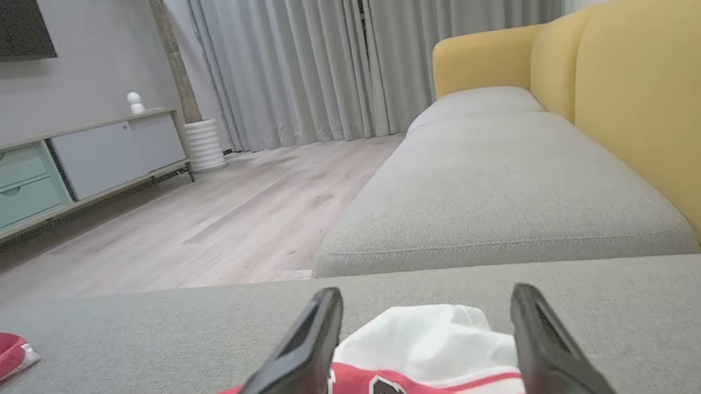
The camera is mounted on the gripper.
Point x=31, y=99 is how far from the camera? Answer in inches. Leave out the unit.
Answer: 100.9
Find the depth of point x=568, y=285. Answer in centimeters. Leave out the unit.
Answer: 33.5
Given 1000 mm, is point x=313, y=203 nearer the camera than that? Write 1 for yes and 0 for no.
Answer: 0
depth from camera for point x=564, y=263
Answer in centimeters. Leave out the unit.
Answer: 40.1
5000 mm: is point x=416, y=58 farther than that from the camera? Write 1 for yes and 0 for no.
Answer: 0
